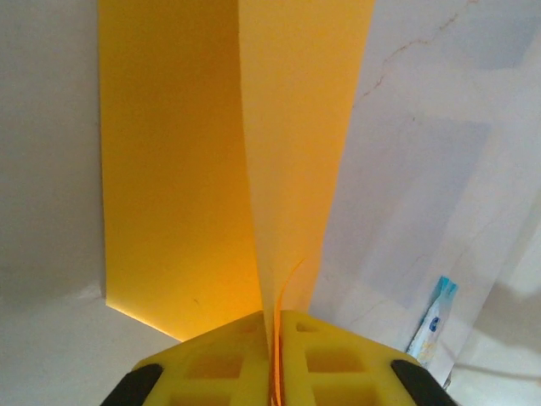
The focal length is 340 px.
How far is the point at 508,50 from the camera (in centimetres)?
22.9

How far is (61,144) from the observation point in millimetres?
75

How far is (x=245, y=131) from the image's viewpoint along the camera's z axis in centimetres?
9.9

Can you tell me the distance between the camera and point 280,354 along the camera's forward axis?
0.07m

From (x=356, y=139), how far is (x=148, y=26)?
0.10 meters

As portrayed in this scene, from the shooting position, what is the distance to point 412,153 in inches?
7.47

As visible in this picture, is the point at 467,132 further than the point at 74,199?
Yes

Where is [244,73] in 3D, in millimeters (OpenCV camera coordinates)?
(-7, -36, 93)

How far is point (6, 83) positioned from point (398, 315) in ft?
0.95

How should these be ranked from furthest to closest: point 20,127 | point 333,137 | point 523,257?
point 523,257 > point 333,137 > point 20,127

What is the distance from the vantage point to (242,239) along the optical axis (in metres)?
0.10

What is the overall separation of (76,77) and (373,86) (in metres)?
0.11

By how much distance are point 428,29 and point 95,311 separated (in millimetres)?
177

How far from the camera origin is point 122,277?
9.2 centimetres

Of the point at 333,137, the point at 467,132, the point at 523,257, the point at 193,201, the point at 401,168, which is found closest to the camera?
the point at 193,201

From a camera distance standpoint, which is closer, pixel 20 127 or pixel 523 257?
pixel 20 127

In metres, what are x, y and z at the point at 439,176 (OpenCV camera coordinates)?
(0.116, -0.018, 0.229)

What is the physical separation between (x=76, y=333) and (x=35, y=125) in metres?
0.06

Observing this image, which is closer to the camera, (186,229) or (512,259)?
(186,229)

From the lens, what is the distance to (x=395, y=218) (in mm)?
205

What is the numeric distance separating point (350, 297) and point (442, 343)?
34.3cm

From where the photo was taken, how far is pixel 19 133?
0.07 m

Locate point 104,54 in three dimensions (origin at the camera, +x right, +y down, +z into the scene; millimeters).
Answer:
(-36, -32, 72)
